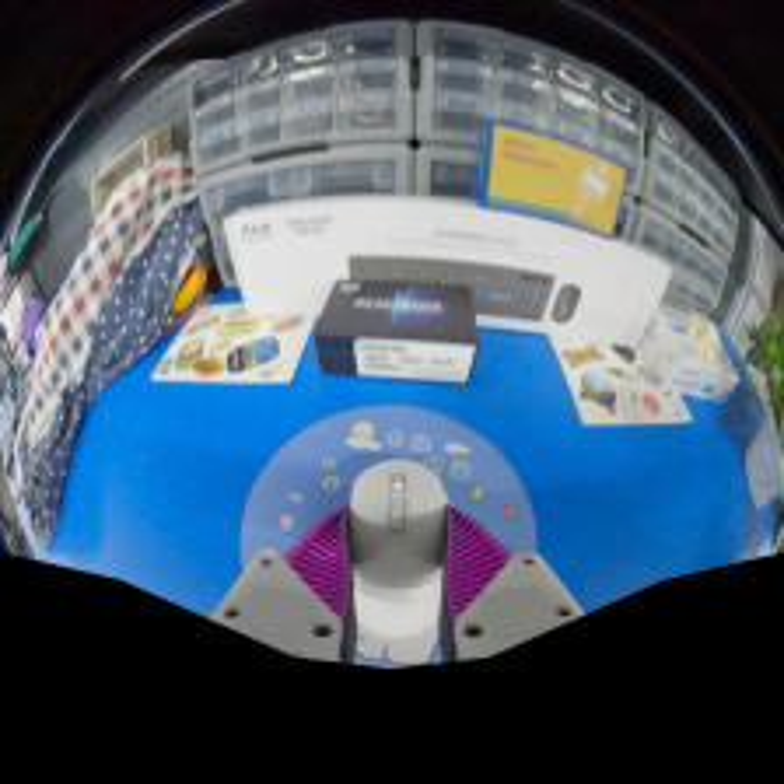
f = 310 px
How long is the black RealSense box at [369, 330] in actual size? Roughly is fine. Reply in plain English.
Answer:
The overall length of the black RealSense box at [369, 330] works out to 14 cm.
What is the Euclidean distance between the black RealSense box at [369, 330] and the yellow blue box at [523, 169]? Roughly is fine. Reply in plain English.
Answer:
A straight line from the black RealSense box at [369, 330] to the yellow blue box at [523, 169] would be 21 cm long.
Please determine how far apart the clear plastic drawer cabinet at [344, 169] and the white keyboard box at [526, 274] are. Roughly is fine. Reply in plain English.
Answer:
A straight line from the clear plastic drawer cabinet at [344, 169] to the white keyboard box at [526, 274] would be 23 cm long.
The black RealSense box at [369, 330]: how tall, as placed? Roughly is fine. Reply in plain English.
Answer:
In this pose, the height of the black RealSense box at [369, 330] is 5 cm.
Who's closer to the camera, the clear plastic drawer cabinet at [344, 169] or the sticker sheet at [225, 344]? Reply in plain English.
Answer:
When the clear plastic drawer cabinet at [344, 169] and the sticker sheet at [225, 344] are compared by distance to the camera, the closer is the clear plastic drawer cabinet.
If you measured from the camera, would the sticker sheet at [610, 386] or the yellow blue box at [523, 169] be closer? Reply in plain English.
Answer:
Between the sticker sheet at [610, 386] and the yellow blue box at [523, 169], the one more in the foreground is the yellow blue box.
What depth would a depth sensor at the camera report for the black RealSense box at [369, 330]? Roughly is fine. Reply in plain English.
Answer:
Looking through the camera, the black RealSense box at [369, 330] is about 26 cm away.
